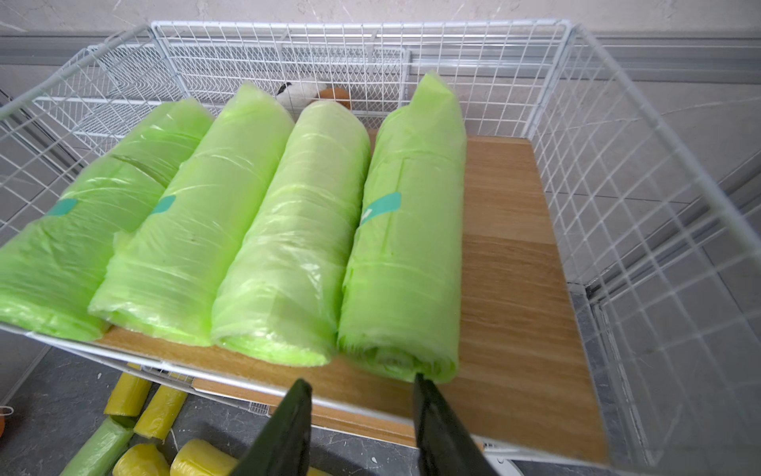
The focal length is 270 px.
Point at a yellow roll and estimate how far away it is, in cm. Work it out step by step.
Location: (157, 419)
Edge pixels: (147, 406), (174, 420)
Span in the image = √((174 − 147)² + (420 − 406)²) = 30 px
Real span ≈ 4.9 cm
Distance = focal length × real span / span in the image = 270 × 4.9 / 30 = 44.1 cm
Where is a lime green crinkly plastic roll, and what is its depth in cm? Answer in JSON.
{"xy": [400, 311], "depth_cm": 8.6}
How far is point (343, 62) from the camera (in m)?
0.30
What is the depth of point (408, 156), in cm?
12.1
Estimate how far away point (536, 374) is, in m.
0.12
